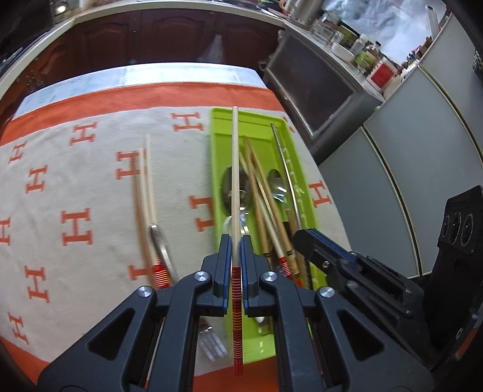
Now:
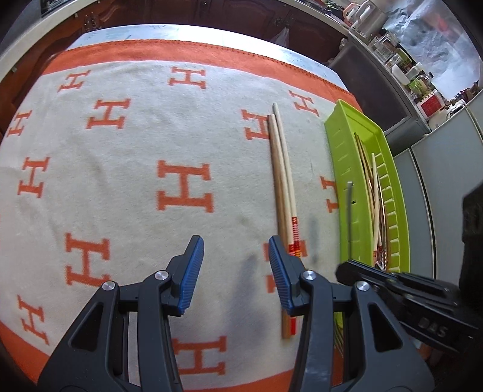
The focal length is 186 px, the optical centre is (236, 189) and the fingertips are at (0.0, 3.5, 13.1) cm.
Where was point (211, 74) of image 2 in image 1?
[101, 123]
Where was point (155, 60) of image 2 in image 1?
[65, 122]
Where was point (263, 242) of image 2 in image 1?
[128, 265]
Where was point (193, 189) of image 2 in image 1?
[80, 228]
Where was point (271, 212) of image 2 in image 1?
[133, 239]
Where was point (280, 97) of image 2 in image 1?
[159, 125]
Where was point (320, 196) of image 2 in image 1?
[186, 217]
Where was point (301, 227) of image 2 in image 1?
[163, 249]
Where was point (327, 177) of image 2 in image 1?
[199, 195]
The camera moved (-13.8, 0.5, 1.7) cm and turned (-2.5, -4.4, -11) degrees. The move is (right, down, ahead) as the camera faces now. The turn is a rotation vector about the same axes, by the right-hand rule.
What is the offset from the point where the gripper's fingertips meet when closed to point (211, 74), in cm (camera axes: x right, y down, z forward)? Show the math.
Same point in image 1: (101, 123)
Lens distortion: too large to triangulate
Estimated depth ≈ 21.4 cm
Right of the camera ≈ -3.3 cm
Down from the camera ≈ -15.5 cm
Offset = (right, down, depth) - fingertips = (-3.3, -15.5, 21.4) - (0.0, 3.5, 13.1) = (-3.3, -19.0, 8.3) cm
Would closing now pinch that exact spot? no
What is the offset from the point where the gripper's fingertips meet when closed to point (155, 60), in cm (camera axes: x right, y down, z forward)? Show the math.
Same point in image 1: (65, 122)
Lens distortion: too large to triangulate
Estimated depth ≈ 19.7 cm
Right of the camera ≈ -11.4 cm
Down from the camera ≈ -18.2 cm
Offset = (right, down, depth) - fingertips = (-11.4, -18.2, 19.7) - (0.0, 3.5, 13.1) = (-11.4, -21.7, 6.6) cm
Would closing now pinch that exact spot? no
